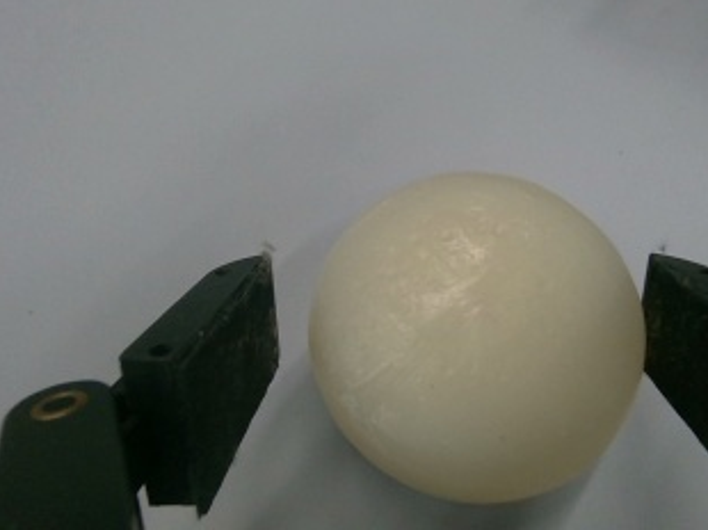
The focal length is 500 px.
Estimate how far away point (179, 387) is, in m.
0.06
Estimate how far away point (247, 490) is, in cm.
11.0
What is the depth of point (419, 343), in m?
0.09
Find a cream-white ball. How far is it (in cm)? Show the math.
Position in the image: (478, 327)
Edge pixels: (328, 263), (624, 411)
Apparent size = √((624 - 328)² + (411 - 263)²) = 331 px
Physical size ≈ 6.5 cm
Depth = focal length · physical size / apparent size = 500 · 6.5 / 331 = 9.8 cm
